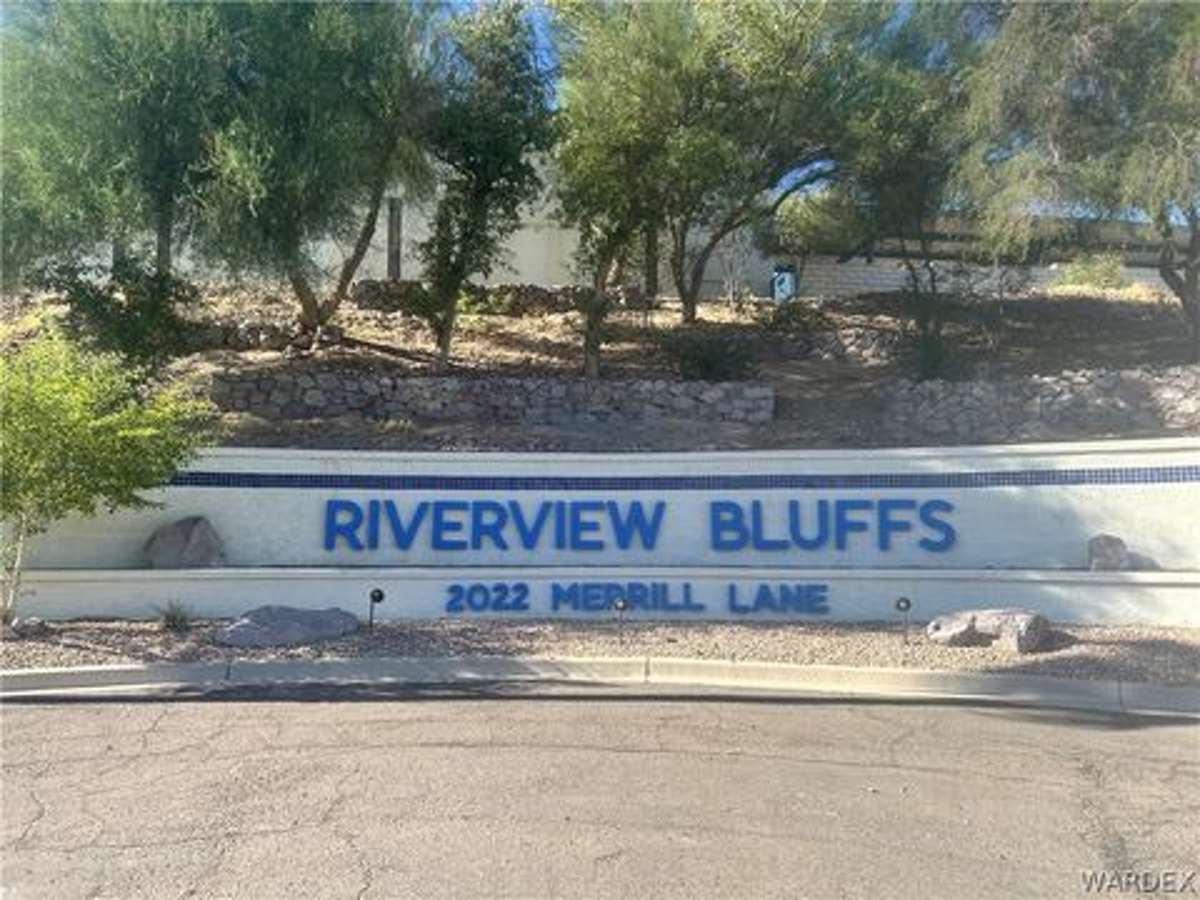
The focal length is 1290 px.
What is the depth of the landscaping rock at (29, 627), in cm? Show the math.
Edge pixels: (12, 630), (50, 624)
Actual size ≈ 33.8 cm
Apparent size = √((50 - 12)² + (630 - 624)²) = 38 px
Distance = focal length × actual size / apparent size = 1290 × 33.8 / 38 = 1147.4 cm
